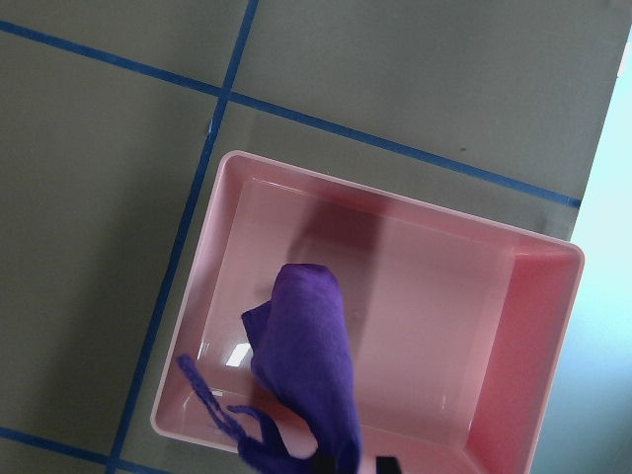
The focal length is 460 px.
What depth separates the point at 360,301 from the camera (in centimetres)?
48.0

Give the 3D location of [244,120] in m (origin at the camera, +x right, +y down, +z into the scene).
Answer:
(-0.076, -0.120, 0.477)

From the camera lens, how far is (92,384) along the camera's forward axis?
1.535 feet

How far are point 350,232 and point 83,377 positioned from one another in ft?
1.025

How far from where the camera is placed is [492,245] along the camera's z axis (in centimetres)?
48.2

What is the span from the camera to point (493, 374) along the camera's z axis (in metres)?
0.474

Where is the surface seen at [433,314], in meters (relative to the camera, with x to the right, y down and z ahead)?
(0.123, 0.084, 0.484)

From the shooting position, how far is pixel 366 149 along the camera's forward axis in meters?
0.484

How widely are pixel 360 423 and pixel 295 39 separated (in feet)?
1.346

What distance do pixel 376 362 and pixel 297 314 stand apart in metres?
0.212

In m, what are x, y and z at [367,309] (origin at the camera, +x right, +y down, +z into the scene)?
(0.053, 0.078, 0.480)

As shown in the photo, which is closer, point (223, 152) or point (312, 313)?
point (312, 313)

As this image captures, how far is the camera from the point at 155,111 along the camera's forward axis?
472mm

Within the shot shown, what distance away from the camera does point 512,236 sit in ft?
1.354

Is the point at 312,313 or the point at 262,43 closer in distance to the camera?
the point at 312,313

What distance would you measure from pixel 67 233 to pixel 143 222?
0.253 ft

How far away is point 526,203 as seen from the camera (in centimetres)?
49.3

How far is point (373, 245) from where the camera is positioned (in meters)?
0.481

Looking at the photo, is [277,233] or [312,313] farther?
[277,233]

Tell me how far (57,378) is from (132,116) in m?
0.280

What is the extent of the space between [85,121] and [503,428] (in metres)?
0.514
